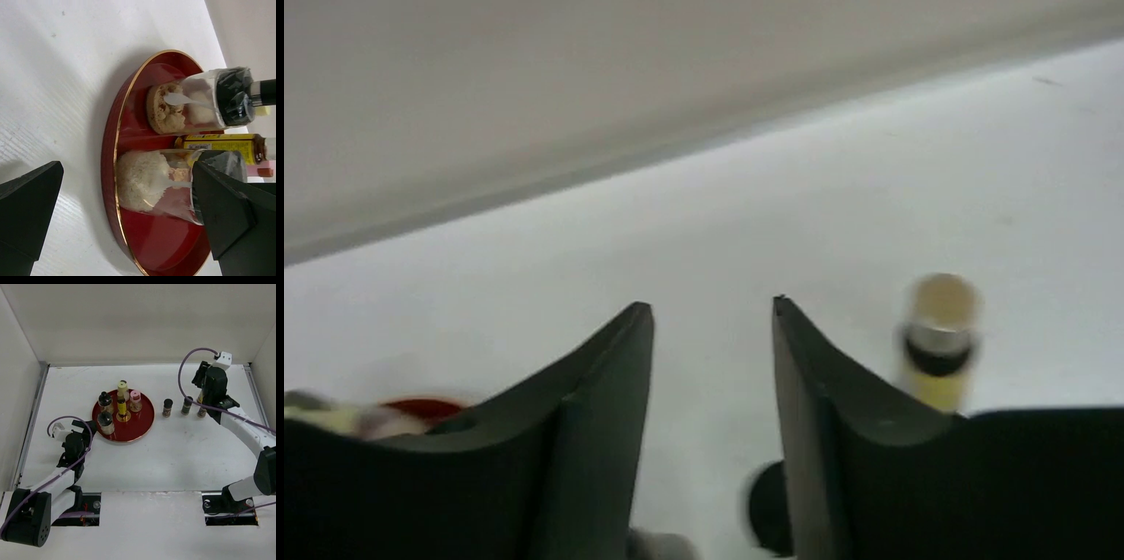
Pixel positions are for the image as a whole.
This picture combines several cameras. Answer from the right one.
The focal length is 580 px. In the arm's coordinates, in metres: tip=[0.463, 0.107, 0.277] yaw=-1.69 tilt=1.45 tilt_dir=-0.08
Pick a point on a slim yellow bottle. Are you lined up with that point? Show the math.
Slim yellow bottle: at (937, 341)
Going straight down, the gripper lands at: (830, 483)
Error right in the picture ≈ 0.066 m
Error up in the picture ≈ 0.032 m
Picture right, in the arm's axes = (cos(yaw), sin(yaw)) = (cos(-1.69), sin(-1.69)) = (-0.119, -0.993)
Picture up, in the arm's axes = (-sin(yaw), cos(yaw)) = (0.993, -0.119)
Move = error right × picture right + error up × picture up = 0.066 × (-0.119, -0.993) + 0.032 × (0.993, -0.119) = (0.024, -0.069) m
New position = tip + move = (0.463, 0.107) + (0.024, -0.069) = (0.487, 0.038) m
Length of the move = √(0.024² + (-0.069)²) = 0.073 m
Lined up (within 0.02 m)? 0.073 ≥ 0.02, so no
